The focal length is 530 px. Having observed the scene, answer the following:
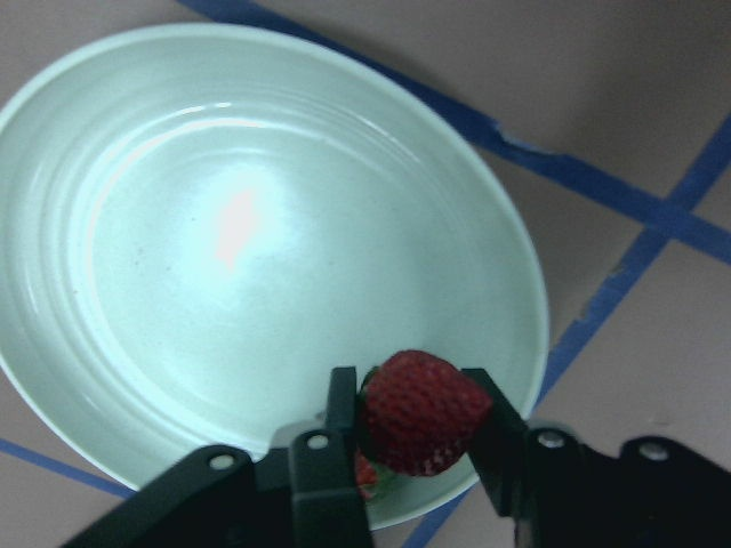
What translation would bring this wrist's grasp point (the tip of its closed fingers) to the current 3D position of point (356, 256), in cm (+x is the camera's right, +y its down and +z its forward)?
(-1.8, -4.4, 2.5)

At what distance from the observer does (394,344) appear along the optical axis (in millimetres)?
199

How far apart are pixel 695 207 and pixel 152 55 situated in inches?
6.67

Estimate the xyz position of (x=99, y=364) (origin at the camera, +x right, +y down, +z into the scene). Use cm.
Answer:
(-11.1, 3.7, 21.5)

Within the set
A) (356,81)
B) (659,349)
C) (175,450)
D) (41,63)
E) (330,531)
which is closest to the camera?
(330,531)

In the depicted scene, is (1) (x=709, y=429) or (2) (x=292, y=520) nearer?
(2) (x=292, y=520)

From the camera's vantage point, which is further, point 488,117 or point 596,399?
point 596,399

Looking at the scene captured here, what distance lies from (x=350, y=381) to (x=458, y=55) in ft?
0.324

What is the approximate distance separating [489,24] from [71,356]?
0.636 feet

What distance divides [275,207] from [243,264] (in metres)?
0.026

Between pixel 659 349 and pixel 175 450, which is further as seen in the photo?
pixel 175 450

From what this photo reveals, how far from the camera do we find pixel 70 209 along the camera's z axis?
0.183 m

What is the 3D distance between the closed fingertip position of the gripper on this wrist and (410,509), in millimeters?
74

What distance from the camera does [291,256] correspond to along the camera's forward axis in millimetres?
188

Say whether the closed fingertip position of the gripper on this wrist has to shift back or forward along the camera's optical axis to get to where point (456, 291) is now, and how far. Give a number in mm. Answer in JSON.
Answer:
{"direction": "forward", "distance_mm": 22}

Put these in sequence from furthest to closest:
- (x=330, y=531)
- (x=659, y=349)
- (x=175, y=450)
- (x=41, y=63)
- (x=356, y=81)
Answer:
(x=175, y=450) > (x=659, y=349) > (x=41, y=63) > (x=356, y=81) > (x=330, y=531)

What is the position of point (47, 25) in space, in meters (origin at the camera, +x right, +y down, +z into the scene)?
(-0.102, -0.077, 0.165)

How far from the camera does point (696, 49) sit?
14.8 cm

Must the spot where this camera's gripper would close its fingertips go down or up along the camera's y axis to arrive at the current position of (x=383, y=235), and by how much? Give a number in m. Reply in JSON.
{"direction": "up", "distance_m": 0.051}

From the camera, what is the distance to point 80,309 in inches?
8.02

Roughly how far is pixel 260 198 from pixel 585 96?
0.347 ft

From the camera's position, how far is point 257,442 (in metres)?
0.230

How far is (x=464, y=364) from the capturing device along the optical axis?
0.638ft

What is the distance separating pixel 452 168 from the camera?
6.08 inches

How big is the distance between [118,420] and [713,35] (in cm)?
24.9

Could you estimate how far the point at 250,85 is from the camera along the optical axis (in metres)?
0.155

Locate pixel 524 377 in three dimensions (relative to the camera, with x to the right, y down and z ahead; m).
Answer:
(0.050, 0.035, 0.177)
